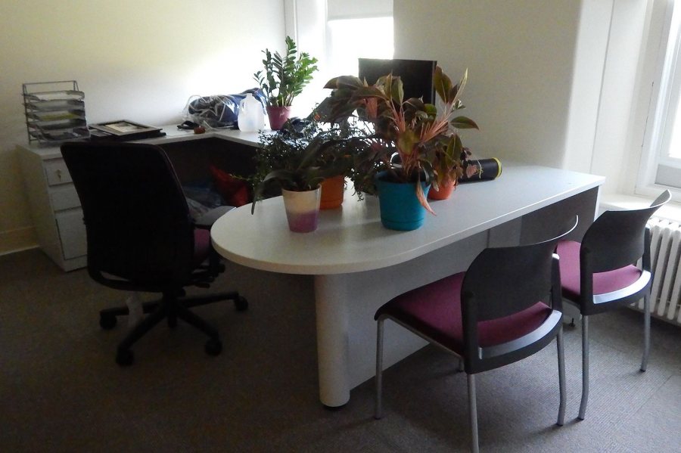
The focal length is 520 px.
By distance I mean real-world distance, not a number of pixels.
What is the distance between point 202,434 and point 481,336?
3.63 ft

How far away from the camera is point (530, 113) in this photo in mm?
2617

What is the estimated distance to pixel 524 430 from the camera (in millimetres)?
1936

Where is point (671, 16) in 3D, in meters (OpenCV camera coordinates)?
(1.59, -1.01, 2.51)

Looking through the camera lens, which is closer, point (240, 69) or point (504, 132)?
point (504, 132)

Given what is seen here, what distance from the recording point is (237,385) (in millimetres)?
2232

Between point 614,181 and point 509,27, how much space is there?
1.02 meters

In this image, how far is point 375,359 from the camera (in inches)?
84.3

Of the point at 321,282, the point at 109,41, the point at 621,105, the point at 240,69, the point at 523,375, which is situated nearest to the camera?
the point at 321,282

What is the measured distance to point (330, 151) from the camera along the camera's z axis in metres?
1.70

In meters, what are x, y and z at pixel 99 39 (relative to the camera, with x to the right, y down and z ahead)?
(-1.73, -1.34, 3.75)

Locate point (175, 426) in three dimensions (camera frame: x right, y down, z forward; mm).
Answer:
(-633, 768, 2008)

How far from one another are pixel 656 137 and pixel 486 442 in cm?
186

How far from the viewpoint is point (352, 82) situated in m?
1.59

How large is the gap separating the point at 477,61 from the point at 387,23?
1.34m

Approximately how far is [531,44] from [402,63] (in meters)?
0.65

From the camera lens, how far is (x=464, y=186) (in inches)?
86.6

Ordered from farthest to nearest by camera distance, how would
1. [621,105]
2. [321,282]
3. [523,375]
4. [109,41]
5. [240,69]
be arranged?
[240,69] > [109,41] > [621,105] > [523,375] > [321,282]

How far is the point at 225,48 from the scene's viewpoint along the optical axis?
4.35m

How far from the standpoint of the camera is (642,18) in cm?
258

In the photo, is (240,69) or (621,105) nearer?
(621,105)

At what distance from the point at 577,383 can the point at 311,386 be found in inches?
43.9

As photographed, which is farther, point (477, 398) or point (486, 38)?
point (486, 38)
